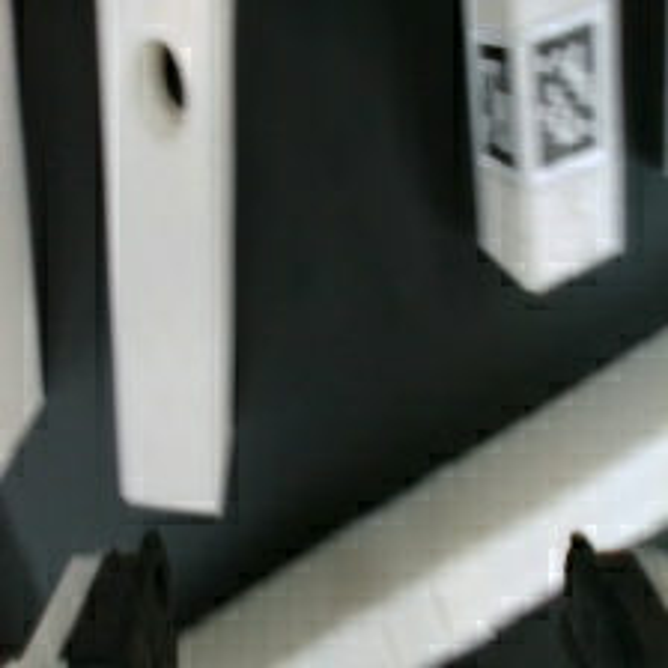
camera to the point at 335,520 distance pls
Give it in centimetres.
19.7cm
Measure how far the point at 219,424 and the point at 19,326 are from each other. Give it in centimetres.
7.4cm
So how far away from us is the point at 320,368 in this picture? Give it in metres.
0.183m
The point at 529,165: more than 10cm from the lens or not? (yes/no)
yes
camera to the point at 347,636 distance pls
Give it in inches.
6.8in
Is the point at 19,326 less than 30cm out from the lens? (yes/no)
yes
